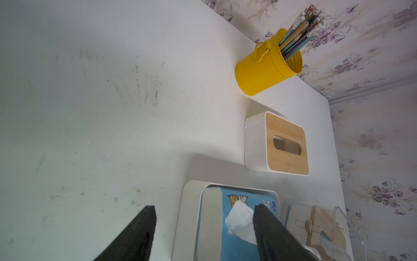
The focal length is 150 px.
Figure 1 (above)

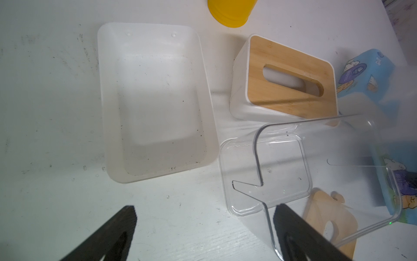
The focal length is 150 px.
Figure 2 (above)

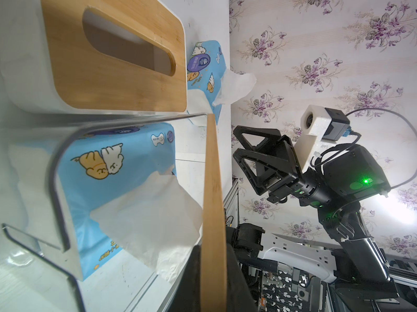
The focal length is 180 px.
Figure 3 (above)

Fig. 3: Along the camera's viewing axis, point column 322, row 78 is 64.0 centimetres out.
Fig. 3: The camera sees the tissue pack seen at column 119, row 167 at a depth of 15.4 centimetres.
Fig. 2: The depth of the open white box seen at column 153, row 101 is 22.8 centimetres.
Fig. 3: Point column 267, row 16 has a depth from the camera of 64.1 centimetres.
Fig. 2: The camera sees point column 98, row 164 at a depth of 19.5 centimetres.
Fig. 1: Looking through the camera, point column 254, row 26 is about 44.2 centimetres away.
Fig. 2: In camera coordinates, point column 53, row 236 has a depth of 17.0 centimetres.
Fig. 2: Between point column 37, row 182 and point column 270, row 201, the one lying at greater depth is point column 270, row 201.
